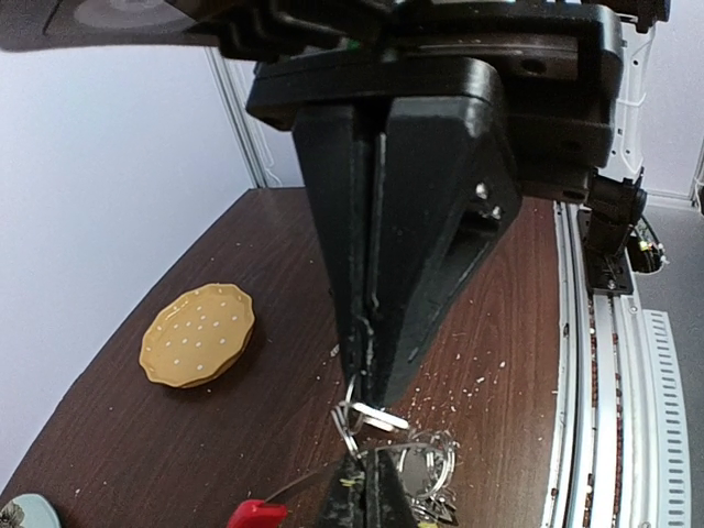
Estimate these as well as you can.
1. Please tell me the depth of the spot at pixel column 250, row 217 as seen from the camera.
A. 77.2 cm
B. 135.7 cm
A
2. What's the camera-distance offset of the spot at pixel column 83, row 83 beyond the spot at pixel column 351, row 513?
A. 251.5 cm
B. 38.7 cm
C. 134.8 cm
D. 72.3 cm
B
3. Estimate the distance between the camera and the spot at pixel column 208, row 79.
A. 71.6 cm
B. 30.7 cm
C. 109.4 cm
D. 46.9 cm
A
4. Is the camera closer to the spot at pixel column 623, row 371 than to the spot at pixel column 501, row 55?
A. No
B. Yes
A
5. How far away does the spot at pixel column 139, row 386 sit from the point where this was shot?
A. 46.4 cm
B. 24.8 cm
A
